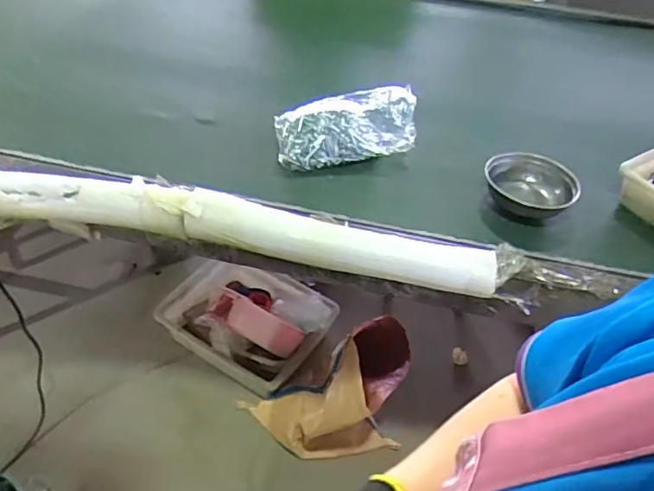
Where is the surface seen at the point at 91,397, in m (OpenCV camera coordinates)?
(-0.707, 0.455, 1.656)

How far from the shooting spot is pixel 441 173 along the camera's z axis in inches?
42.03

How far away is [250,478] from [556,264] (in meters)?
1.074

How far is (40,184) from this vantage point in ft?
2.926

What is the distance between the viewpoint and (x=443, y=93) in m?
1.537

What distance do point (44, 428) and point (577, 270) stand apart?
5.019ft

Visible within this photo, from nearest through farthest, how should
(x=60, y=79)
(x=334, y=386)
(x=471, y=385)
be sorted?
1. (x=60, y=79)
2. (x=334, y=386)
3. (x=471, y=385)

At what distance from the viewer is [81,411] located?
1.618 metres

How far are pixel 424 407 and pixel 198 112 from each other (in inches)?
45.92

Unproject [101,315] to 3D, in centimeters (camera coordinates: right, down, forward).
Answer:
(-80.6, 25.2, 197.4)

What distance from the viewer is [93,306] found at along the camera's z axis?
1.979 meters

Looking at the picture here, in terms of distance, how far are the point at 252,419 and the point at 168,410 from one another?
10.15 inches

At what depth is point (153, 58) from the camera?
4.470 ft

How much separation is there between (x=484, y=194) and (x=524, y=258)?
26.0 cm

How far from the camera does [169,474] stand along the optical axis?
5.019 ft

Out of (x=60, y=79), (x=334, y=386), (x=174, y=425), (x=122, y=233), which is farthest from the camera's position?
(x=174, y=425)

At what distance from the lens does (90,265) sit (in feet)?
6.486

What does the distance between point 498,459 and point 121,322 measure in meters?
1.966

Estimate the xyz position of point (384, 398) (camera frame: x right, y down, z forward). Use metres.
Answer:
(0.139, 0.367, 1.322)

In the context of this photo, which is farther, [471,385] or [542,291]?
[471,385]

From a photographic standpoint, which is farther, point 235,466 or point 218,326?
point 218,326

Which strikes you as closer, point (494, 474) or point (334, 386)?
point (494, 474)

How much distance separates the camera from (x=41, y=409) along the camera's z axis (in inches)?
64.37
